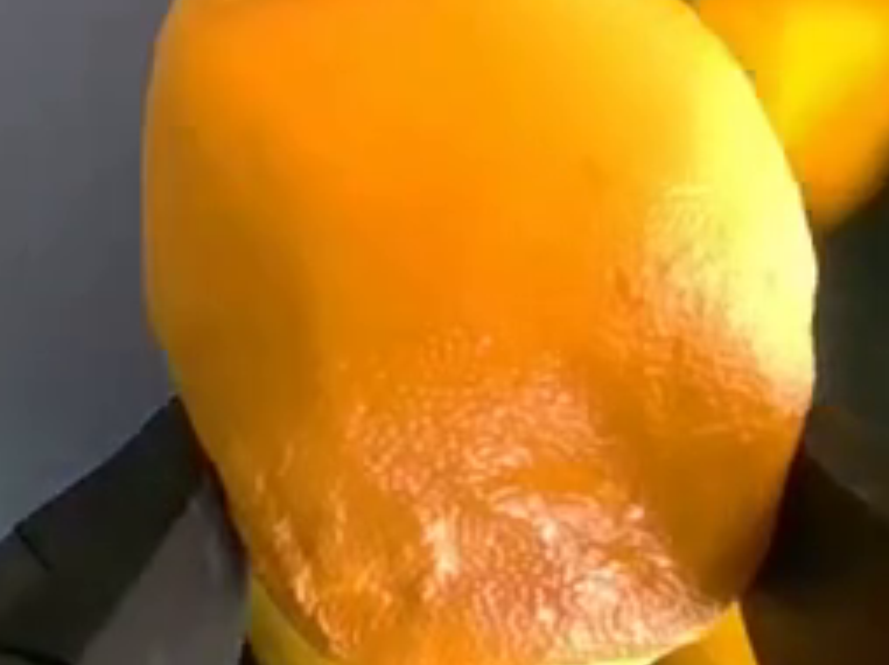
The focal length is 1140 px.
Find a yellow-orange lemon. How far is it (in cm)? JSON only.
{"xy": [470, 288], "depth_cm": 7.7}
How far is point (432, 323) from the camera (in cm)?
7.7
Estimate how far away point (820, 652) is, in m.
0.08
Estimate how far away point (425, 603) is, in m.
0.08
